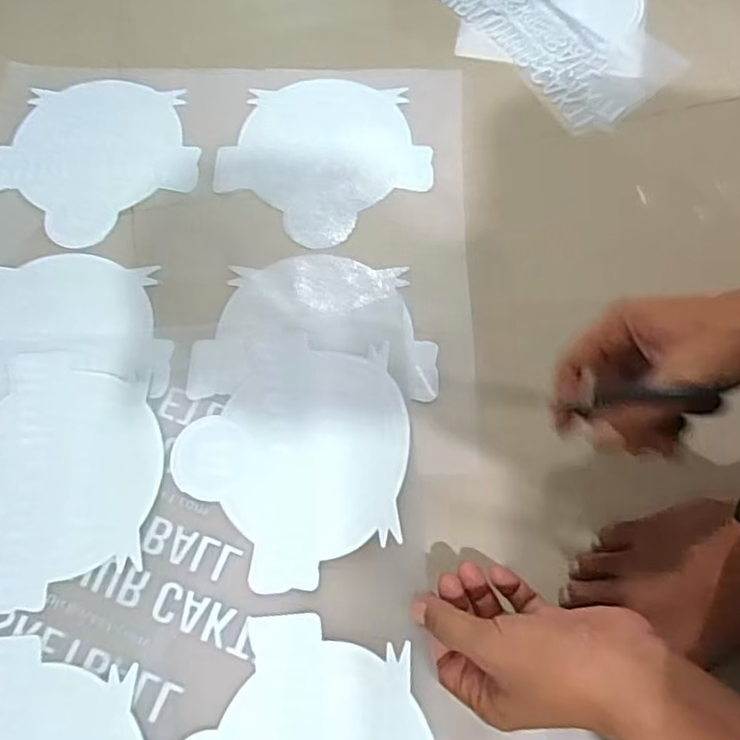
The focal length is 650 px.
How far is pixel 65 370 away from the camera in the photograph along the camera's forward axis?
53.8 centimetres

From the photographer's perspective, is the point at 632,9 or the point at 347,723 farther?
the point at 632,9

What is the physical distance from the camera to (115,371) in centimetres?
53.7

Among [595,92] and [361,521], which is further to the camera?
[595,92]

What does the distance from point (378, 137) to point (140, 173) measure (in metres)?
0.231

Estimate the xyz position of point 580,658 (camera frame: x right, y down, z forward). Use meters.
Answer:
(0.110, 0.151, 0.345)

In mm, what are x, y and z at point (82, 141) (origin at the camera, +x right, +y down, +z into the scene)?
(-282, -224, 621)

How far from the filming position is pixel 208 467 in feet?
1.677

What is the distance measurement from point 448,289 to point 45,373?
0.349 m

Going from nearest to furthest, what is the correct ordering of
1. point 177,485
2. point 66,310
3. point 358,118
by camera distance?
point 177,485
point 66,310
point 358,118

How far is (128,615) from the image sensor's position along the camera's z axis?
471mm

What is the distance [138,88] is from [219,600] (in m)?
0.497

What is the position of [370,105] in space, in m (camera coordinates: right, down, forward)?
(0.000, -0.263, 0.634)

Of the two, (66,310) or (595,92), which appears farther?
(595,92)

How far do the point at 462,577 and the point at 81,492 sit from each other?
0.981ft

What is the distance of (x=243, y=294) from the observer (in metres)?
0.564

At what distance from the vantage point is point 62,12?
1099 millimetres

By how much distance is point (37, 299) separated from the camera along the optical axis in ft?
1.837

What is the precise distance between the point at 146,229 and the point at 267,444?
0.768ft

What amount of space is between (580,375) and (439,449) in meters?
0.134

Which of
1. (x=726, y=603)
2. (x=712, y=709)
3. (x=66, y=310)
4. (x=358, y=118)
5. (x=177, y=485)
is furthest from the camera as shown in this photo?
(x=358, y=118)

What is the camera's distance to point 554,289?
60.0 cm

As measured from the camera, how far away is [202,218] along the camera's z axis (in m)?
0.589
